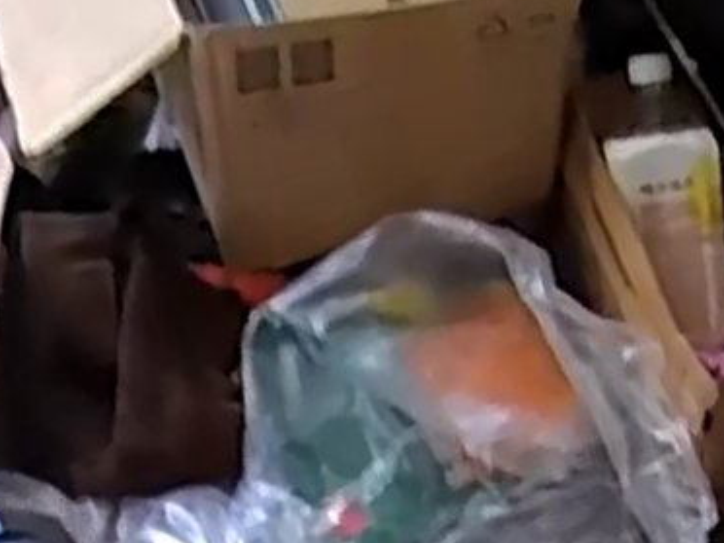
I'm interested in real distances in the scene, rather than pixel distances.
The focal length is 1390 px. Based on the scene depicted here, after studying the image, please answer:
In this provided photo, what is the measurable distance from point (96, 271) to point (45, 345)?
60mm

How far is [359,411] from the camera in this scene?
0.934m

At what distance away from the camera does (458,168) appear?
0.993 meters

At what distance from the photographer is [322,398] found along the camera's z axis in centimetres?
93.8

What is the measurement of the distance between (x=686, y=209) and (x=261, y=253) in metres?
0.306

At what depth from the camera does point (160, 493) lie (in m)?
0.917

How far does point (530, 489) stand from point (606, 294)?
15.7cm

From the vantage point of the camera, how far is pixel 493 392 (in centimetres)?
93.2

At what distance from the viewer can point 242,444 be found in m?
0.927

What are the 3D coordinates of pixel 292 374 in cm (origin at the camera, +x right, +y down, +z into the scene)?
(-4.4, 6.9, 93.5)

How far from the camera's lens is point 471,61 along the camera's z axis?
93.7 centimetres

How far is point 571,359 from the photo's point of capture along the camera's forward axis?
0.881m

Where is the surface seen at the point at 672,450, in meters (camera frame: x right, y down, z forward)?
(0.202, 0.116, 0.885)

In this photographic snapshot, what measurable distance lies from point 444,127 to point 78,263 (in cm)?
26.0

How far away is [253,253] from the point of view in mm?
1032

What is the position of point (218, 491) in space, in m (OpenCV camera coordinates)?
(-0.091, 0.143, 0.912)

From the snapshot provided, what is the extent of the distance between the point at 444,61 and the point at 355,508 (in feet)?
0.980

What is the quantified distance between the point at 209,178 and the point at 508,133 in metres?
0.209
